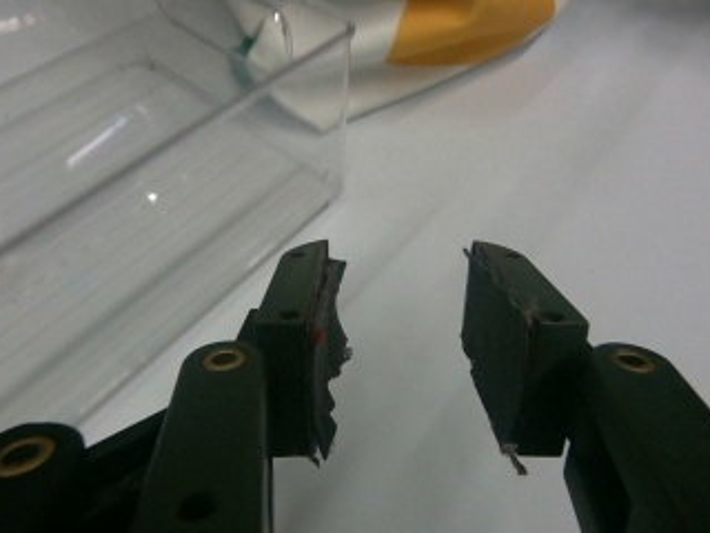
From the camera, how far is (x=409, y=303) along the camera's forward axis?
0.626 ft

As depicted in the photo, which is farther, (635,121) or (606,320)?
(635,121)

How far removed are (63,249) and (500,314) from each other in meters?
0.183

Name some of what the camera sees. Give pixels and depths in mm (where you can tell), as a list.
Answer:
- clear box (107, 189)
- bag (418, 38): 217 mm

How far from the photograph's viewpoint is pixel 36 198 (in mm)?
210

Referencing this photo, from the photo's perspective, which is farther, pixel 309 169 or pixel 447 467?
pixel 309 169

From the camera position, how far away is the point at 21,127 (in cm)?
23.5

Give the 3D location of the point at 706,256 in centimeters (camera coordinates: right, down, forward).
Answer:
(15.5, -0.4, 21.1)

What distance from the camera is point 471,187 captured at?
0.226 meters

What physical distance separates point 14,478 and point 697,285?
0.236 meters

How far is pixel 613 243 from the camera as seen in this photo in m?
0.212

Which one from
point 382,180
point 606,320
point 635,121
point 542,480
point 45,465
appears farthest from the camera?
point 635,121

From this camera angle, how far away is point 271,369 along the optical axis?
79mm

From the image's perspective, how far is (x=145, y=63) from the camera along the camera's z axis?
26.8 cm

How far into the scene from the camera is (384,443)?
0.528 ft

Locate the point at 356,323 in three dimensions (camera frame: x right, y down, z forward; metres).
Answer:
(0.000, 0.022, 0.185)

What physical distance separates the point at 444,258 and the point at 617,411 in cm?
14.2

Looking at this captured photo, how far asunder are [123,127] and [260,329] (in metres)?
0.204
